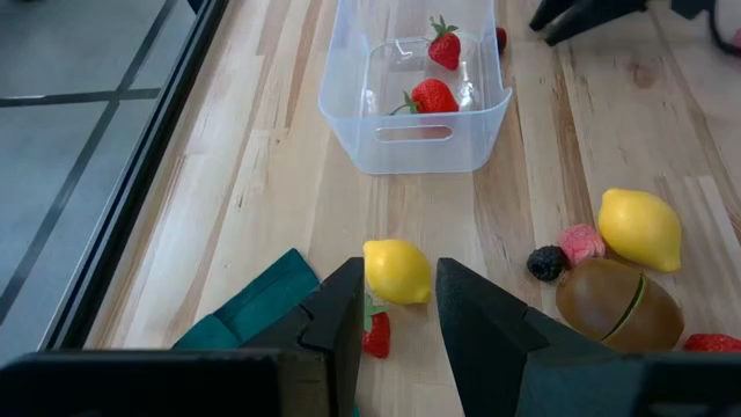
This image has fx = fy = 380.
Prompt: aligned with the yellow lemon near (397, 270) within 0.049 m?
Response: nope

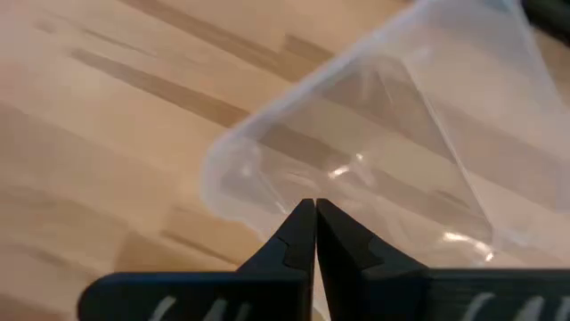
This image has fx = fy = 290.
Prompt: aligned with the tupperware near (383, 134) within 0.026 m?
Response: nope

